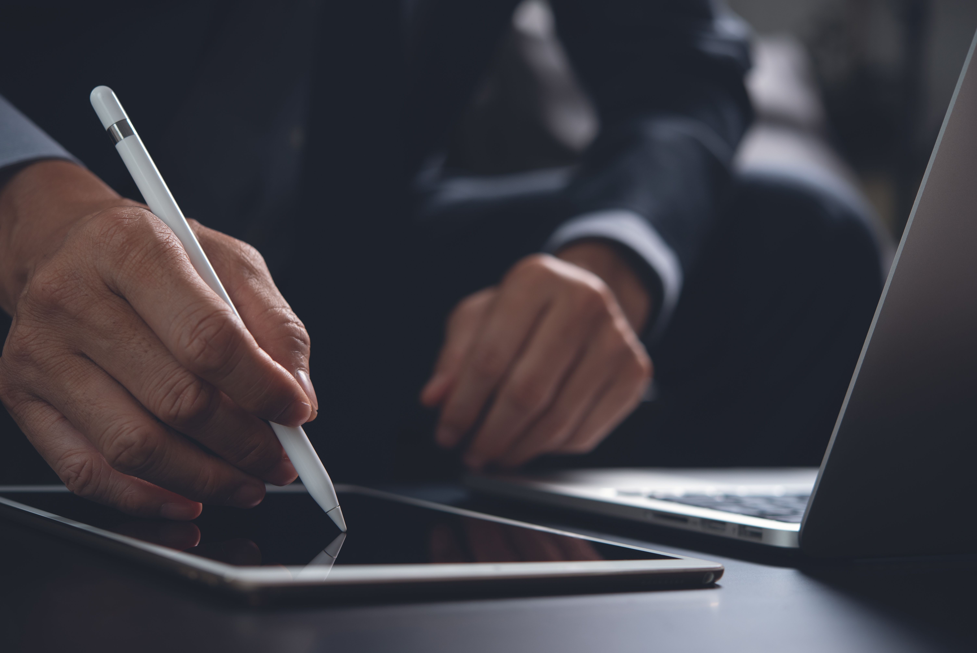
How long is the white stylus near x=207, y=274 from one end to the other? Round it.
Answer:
~16 centimetres
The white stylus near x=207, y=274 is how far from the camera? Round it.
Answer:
~31 centimetres
